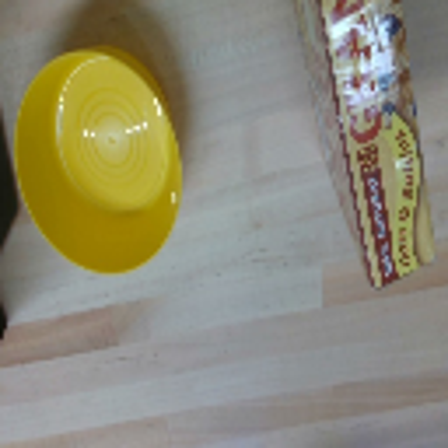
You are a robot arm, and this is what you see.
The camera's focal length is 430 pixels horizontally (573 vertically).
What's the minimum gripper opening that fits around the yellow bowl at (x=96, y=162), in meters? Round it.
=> Looks like 0.12 m.
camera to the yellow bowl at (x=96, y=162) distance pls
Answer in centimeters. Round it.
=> Estimated at 35 cm.
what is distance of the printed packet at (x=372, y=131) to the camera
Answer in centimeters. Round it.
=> 22 cm or so.
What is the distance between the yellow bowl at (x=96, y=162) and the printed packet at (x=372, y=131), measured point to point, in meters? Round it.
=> 0.22 m or so.
